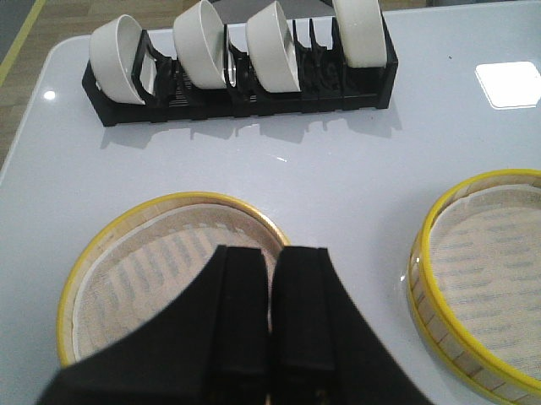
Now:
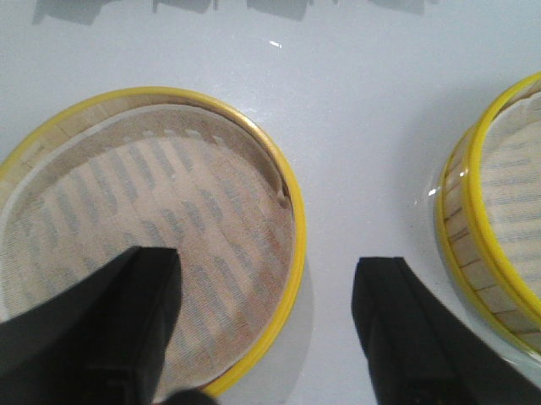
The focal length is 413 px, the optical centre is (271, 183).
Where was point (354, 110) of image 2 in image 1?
[341, 207]
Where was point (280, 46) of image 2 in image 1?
[285, 161]
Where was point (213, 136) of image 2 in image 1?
[235, 227]
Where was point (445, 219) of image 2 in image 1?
[412, 289]
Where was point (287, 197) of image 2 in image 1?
hidden
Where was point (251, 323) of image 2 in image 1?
hidden
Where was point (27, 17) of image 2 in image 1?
[98, 143]
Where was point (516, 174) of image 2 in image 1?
[463, 253]
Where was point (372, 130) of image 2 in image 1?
[355, 222]
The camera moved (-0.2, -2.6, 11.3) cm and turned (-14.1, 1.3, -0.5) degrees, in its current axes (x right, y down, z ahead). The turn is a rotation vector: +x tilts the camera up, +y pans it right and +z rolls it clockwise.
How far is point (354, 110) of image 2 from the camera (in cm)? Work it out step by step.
Match in image 1: (341, 207)
Lens distortion: small
Corrected for the turn = (341, 207) rotated by (14.1, -1.3, 0.5) degrees = (333, 105)
Parallax in x = 333 - 354 = -21 px
Pixels from centre = 333 - 271 = 62 px
Depth = (focal length * move right - pixels from centre * move ahead) / parallax = (413 * (-0.2) - 62 * 11.3) / (-21) = (-82.6 - 700.6) / (-21) = -783.2 / (-21) = 37.3 cm
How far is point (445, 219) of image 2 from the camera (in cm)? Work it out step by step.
Match in image 1: (412, 289)
Lens distortion: small
Corrected for the turn = (412, 289) rotated by (14.1, -1.3, 0.5) degrees = (397, 186)
Parallax in x = 397 - 445 = -48 px
Pixels from centre = 397 - 271 = 126 px
Depth = (focal length * move right - pixels from centre * move ahead) / parallax = (413 * (-0.2) - 126 * 11.3) / (-48) = (-82.6 - 1423.8) / (-48) = -1506.4 / (-48) = 31.4 cm
